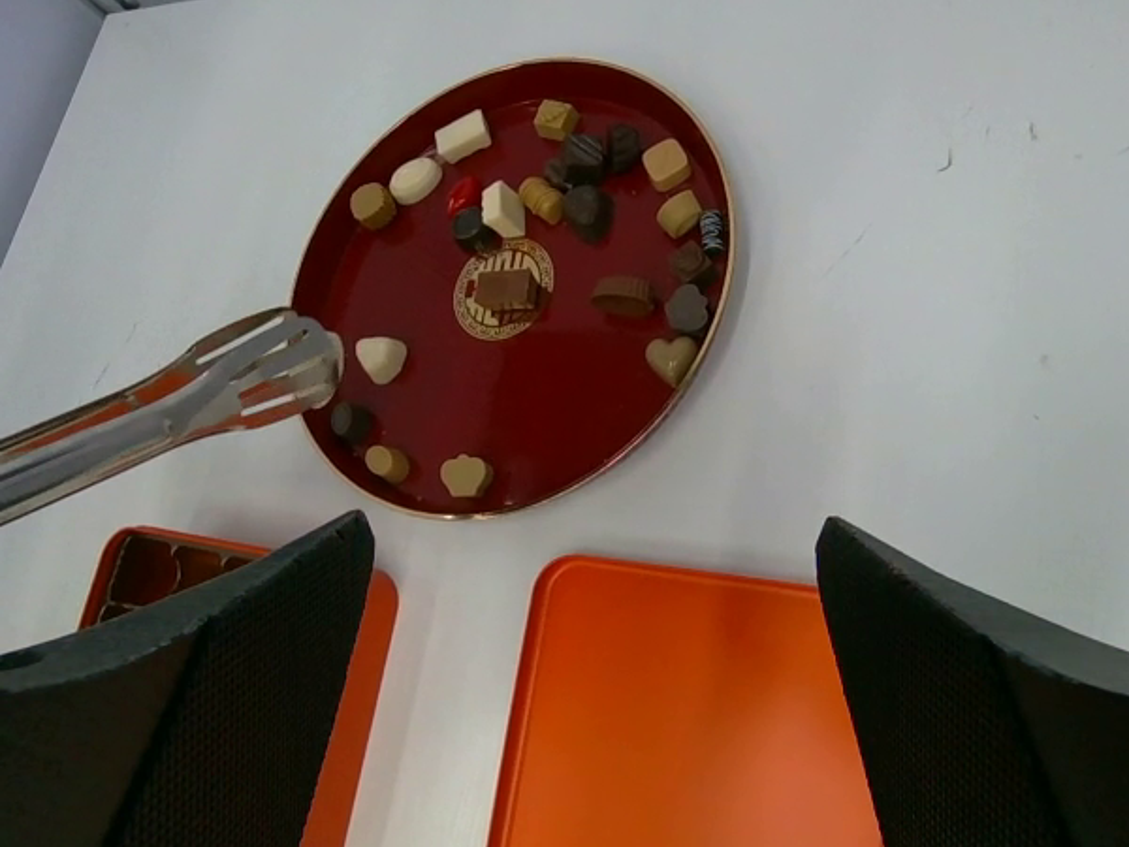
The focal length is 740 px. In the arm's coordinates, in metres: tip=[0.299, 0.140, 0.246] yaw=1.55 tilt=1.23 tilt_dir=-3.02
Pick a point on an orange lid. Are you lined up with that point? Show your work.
Orange lid: pixel (683, 763)
Where the gripper would land if lowered straight down: (775, 626)
Offset right in the image ≈ -0.048 m
Offset up in the image ≈ -0.063 m
Image right, in the arm's axes = (cos(yaw), sin(yaw)) = (cos(1.55), sin(1.55)) = (0.021, 1.000)
Image up, in the arm's axes = (-sin(yaw), cos(yaw)) = (-1.000, 0.021)
Move = offset right * image right + offset up * image up = -0.048 * (0.021, 1.000) + (-0.063) * (-1.000, 0.021) = (0.062, -0.049) m
Target = tip + move = (0.299, 0.140) + (0.062, -0.049) = (0.361, 0.091) m
Distance to move = sqrt(0.062^2 + (-0.049)^2) = 0.079 m
Lined up (within 0.02 m)? 0.079 >= 0.02, so no
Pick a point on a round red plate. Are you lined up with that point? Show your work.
Round red plate: pixel (550, 401)
Where the gripper would land if lowered straight down: (775, 626)
Offset right in the image ≈ -0.118 m
Offset up in the image ≈ 0.129 m
Image right, in the arm's axes = (cos(yaw), sin(yaw)) = (cos(1.55), sin(1.55)) = (0.021, 1.000)
Image up, in the arm's axes = (-sin(yaw), cos(yaw)) = (-1.000, 0.021)
Move = offset right * image right + offset up * image up = -0.118 * (0.021, 1.000) + 0.129 * (-1.000, 0.021) = (-0.131, -0.115) m
Target = tip + move = (0.299, 0.140) + (-0.131, -0.115) = (0.168, 0.025) m
Distance to move = sqrt((-0.131)^2 + (-0.115)^2) = 0.174 m
Lined up (within 0.02 m)? 0.174 >= 0.02, so no
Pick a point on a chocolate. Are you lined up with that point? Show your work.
Chocolate: pixel (588, 207)
Where the gripper would land if lowered straight down: (775, 626)
Offset right in the image ≈ -0.087 m
Offset up in the image ≈ 0.239 m
Image right, in the arm's axes = (cos(yaw), sin(yaw)) = (cos(1.55), sin(1.55)) = (0.021, 1.000)
Image up, in the arm's axes = (-sin(yaw), cos(yaw)) = (-1.000, 0.021)
Move = offset right * image right + offset up * image up = -0.087 * (0.021, 1.000) + 0.239 * (-1.000, 0.021) = (-0.241, -0.082) m
Target = tip + move = (0.299, 0.140) + (-0.241, -0.082) = (0.058, 0.058) m
Distance to move = sqrt((-0.241)^2 + (-0.082)^2) = 0.255 m
Lined up (within 0.02 m)? 0.255 >= 0.02, so no
